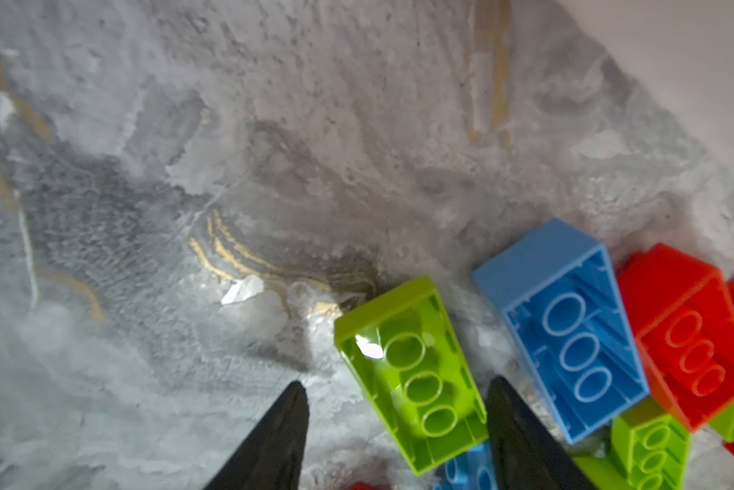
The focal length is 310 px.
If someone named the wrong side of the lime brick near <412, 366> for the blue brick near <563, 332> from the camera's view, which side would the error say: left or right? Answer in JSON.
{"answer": "left"}
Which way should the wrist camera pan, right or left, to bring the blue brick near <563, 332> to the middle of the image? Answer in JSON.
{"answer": "right"}
